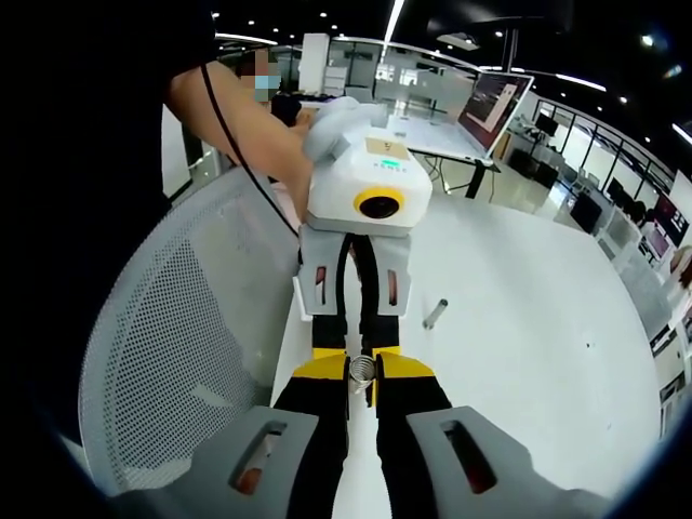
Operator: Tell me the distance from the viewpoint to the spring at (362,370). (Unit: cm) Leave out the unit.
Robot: 11.5
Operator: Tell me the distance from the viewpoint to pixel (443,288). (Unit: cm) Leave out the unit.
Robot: 35.3
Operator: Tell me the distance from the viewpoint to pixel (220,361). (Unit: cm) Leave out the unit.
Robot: 19.3
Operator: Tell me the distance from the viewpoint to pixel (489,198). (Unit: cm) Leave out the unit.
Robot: 255.4
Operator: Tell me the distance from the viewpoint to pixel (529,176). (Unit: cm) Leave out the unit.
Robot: 366.3
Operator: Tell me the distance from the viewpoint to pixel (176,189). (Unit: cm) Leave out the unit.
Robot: 165.3
